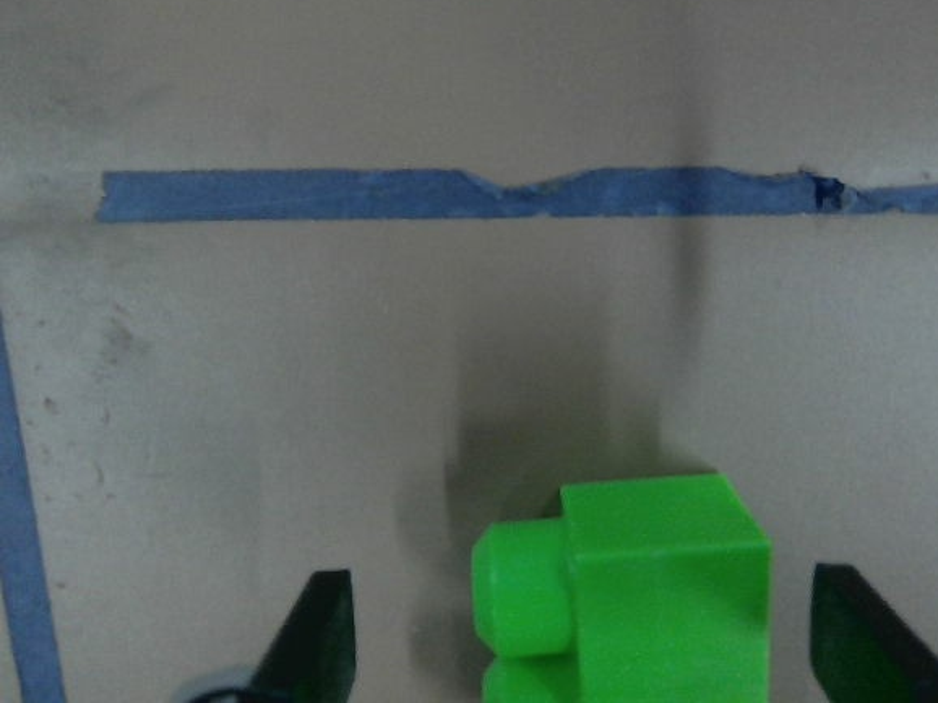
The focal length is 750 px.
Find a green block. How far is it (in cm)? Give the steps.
Location: (628, 598)
Edge pixels: (473, 588), (768, 588)
Apparent span = 768 - 473 = 295 px
Actual span ≈ 5.8 cm
Depth = focal length · actual span / apparent span = 750 · 5.8 / 295 = 14.7 cm
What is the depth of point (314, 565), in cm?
17.3
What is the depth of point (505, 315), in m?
0.162
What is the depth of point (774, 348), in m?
0.167
